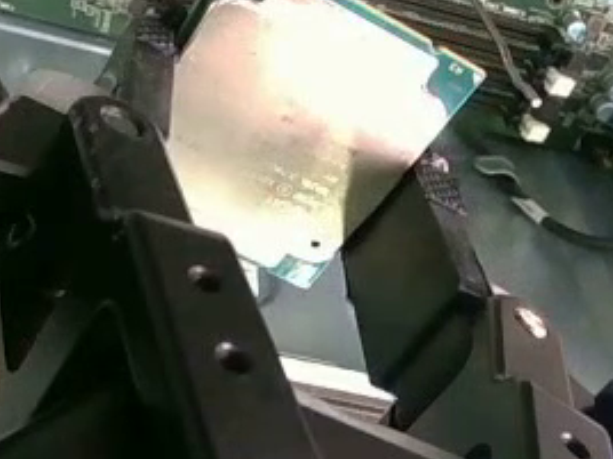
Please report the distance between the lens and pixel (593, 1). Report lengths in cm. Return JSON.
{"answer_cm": 32.3}

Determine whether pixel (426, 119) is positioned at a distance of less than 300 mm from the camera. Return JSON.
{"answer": true}

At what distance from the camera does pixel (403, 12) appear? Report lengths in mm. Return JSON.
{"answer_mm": 318}

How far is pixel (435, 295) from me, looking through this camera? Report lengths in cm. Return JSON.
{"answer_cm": 13.5}

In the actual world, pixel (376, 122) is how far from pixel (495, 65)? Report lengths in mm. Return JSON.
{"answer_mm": 199}

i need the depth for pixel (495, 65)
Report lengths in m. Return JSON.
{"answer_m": 0.332}

